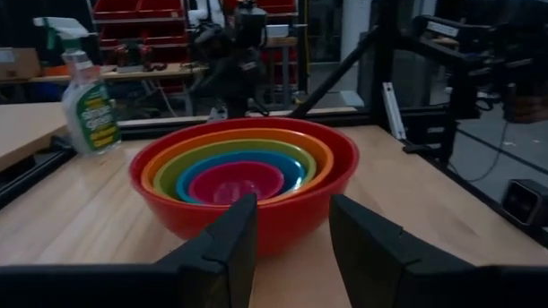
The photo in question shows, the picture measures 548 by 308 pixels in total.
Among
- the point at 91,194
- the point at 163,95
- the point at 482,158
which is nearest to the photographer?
the point at 91,194

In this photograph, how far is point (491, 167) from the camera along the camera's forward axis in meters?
2.198

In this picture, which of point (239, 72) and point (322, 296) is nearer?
point (322, 296)

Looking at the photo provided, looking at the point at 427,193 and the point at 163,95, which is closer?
the point at 427,193

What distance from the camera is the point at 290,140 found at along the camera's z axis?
1.371 ft

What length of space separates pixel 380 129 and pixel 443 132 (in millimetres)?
187

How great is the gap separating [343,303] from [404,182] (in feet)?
0.885

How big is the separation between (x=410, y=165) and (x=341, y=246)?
492 millimetres

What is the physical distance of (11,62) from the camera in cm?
240.6

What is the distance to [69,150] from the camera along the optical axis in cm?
62.4

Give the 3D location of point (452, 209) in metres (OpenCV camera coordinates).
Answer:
(0.250, 0.077, 0.402)

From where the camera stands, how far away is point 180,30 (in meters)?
3.499

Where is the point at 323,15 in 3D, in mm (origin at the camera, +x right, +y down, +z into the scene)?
(810, -2271, 4763)

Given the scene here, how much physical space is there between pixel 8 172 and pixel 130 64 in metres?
2.528

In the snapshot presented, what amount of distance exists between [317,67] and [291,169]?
4.860m

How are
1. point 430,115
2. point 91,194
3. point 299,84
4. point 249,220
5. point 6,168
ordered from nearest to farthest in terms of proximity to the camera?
1. point 249,220
2. point 91,194
3. point 6,168
4. point 430,115
5. point 299,84

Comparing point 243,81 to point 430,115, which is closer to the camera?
point 243,81

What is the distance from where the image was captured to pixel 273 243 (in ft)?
0.909

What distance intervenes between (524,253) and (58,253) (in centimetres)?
54.4

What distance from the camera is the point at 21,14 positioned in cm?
371.6

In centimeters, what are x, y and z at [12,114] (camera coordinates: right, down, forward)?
(-77.6, -11.8, 85.2)

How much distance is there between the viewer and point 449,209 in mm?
402

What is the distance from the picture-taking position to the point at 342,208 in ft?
0.301
